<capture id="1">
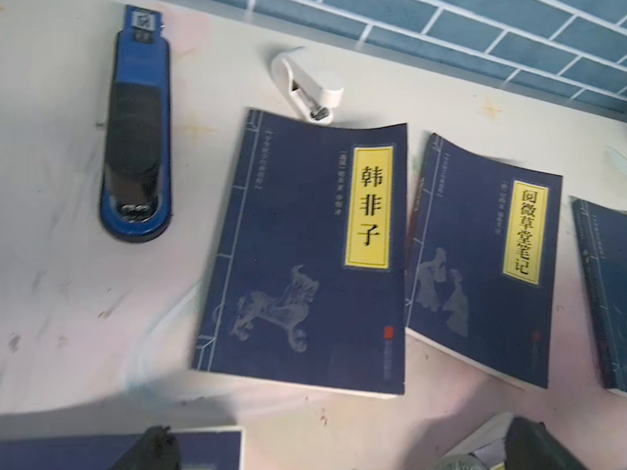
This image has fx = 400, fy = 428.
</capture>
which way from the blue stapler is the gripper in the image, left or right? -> right
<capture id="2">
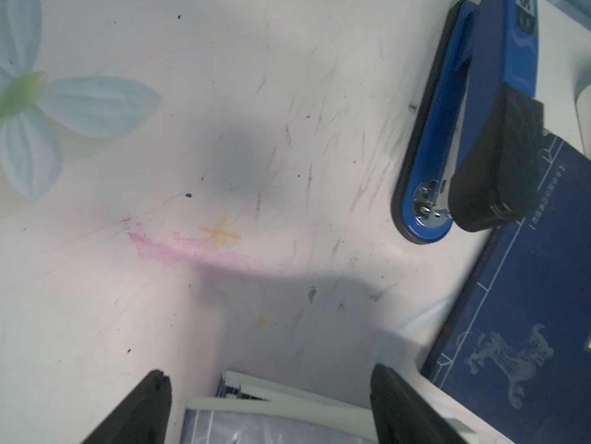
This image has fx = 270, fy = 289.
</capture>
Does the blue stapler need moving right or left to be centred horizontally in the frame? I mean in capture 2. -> left
